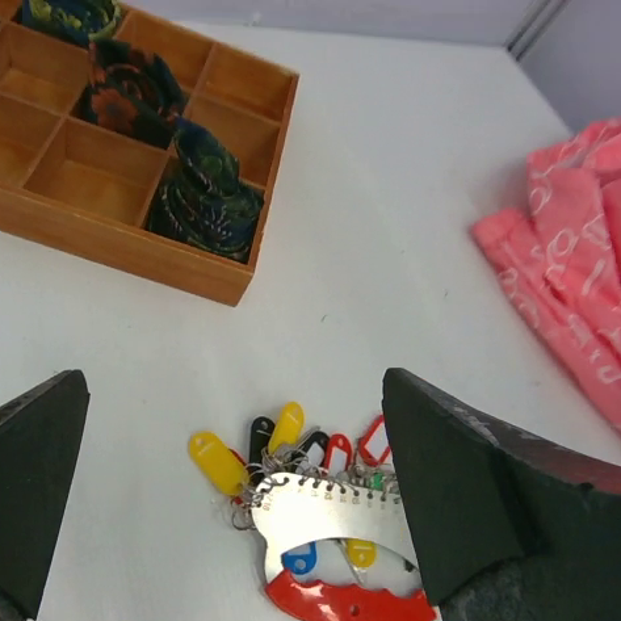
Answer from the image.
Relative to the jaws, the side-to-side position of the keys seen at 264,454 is 1.9 cm to the right.
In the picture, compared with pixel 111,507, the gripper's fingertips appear higher.
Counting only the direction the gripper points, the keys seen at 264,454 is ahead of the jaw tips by 6.5 cm.
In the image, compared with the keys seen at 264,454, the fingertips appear higher.
